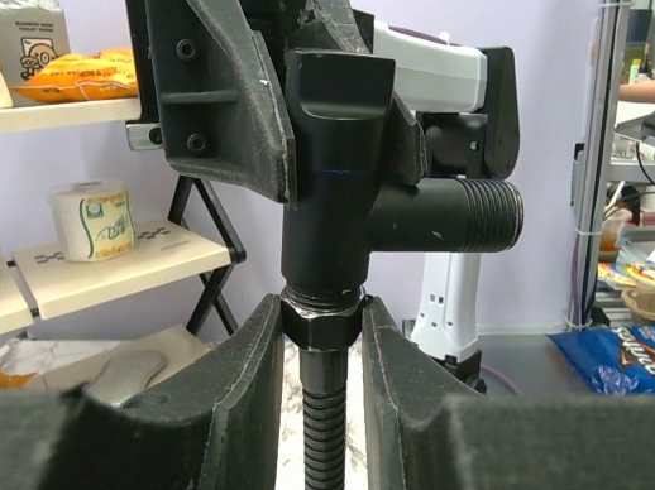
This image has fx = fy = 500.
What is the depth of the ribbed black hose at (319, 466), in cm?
15.4
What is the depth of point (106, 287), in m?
0.57
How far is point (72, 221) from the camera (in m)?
0.64
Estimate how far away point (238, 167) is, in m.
0.14
